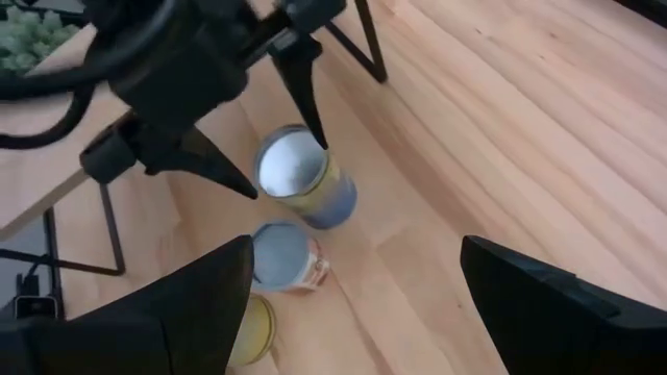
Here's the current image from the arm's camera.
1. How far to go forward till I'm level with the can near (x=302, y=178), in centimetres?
16.8 cm
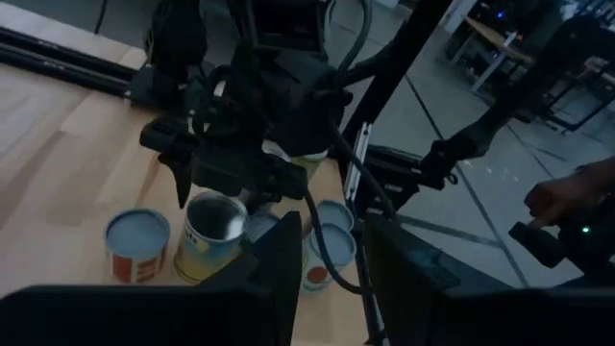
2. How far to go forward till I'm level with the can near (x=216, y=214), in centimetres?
21.5 cm
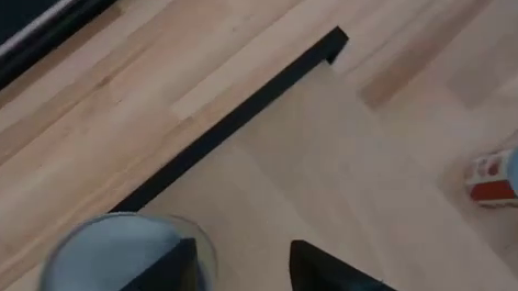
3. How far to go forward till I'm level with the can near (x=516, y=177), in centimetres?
21.3 cm
